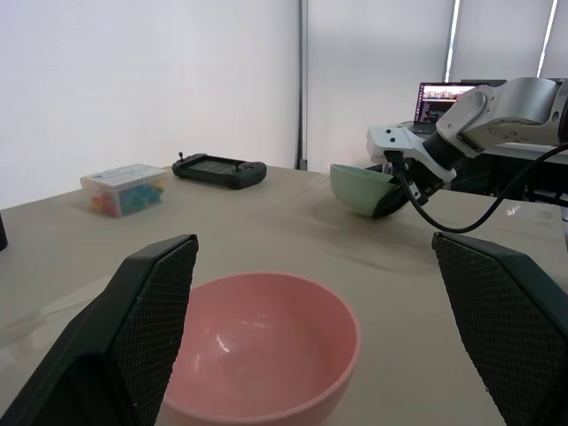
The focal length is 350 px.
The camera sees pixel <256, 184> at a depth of 73.5 cm.
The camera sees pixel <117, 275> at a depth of 7.2 cm.
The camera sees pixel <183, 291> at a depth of 9.0 cm.
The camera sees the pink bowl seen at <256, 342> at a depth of 28.1 cm.
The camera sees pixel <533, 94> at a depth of 33.8 cm.
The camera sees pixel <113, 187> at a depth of 54.9 cm.
